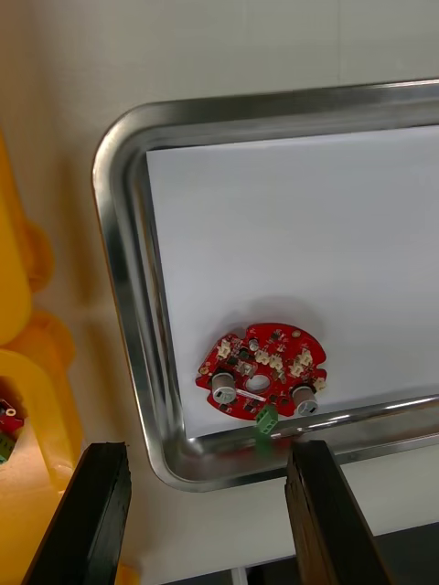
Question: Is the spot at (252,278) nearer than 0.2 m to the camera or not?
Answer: No.

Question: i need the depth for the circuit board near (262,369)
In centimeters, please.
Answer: Approx. 25.7 cm.

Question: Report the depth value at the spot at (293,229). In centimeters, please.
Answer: Approx. 23.7 cm.

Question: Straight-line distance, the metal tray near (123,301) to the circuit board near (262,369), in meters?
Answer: Approx. 0.113 m.

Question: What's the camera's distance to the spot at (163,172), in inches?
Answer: Approx. 8.4 in.

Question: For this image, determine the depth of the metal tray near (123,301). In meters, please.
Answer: Approx. 0.207 m.

